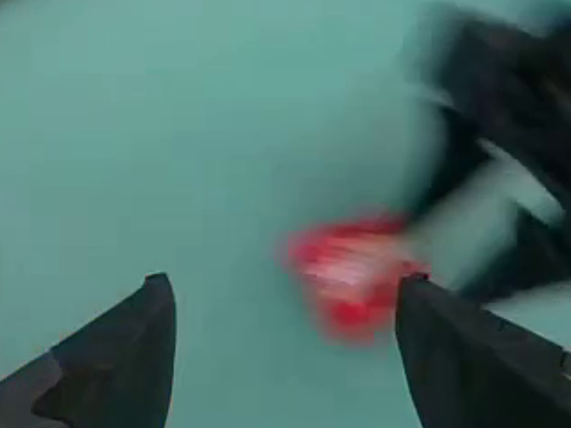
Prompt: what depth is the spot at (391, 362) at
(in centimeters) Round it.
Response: 34

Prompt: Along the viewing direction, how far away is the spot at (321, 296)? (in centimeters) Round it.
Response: 34

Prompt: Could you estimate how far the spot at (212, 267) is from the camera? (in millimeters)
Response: 331

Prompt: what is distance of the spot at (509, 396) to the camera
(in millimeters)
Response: 73

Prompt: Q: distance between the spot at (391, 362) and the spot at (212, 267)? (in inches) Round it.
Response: 5

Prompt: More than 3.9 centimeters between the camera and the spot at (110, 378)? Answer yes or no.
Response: Yes

